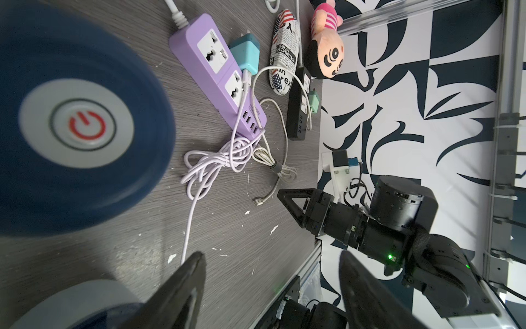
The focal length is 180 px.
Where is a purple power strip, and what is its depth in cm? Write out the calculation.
Pixel: (212, 81)
Endpoints: (198, 85), (233, 57)
Span in the image = √((233 - 198)² + (85 - 57)²) = 45 px
Real span ≈ 5.6 cm
Depth = focal length × real span / span in the image = 180 × 5.6 / 45 = 22.4 cm
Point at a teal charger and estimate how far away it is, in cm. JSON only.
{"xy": [243, 46], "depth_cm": 25.3}
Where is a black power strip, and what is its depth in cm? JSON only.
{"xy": [298, 105], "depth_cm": 42.3}
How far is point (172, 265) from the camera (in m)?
0.216
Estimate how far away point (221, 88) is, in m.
0.225
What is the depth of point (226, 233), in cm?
28.8
